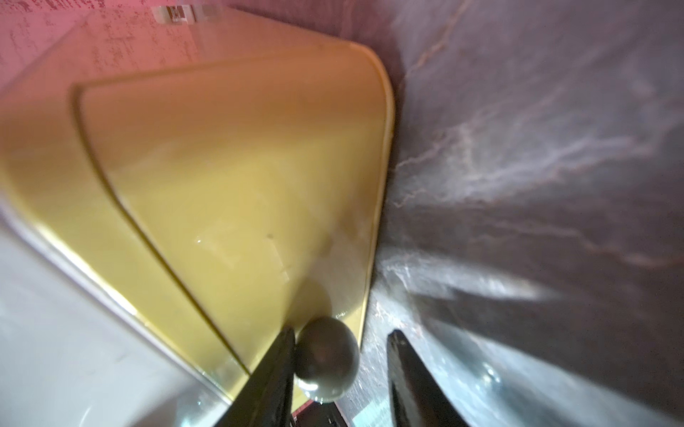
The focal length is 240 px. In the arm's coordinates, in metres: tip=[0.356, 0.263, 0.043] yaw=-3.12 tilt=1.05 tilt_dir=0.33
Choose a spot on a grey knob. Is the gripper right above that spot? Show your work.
Grey knob: pixel (326, 349)
Spot straight below the gripper: (339, 345)
Error right in the image ~ 0.000 m
Error up in the image ~ 0.006 m
Image right, in the arm's axes = (cos(yaw), sin(yaw)) = (cos(-3.12), sin(-3.12)) = (-1.000, -0.022)
Image up, in the arm's axes = (-sin(yaw), cos(yaw)) = (0.022, -1.000)
Move = error right * image right + error up * image up = 0.000 * (-1.000, -0.022) + 0.006 * (0.022, -1.000) = (0.000, -0.006) m
New position = tip + move = (0.356, 0.263) + (0.000, -0.006) = (0.356, 0.257) m
Distance to move = sqrt(0.000**2 + (-0.006)**2) = 0.006 m
Lined up (within 0.02 m)? 0.006 < 0.02, so yes
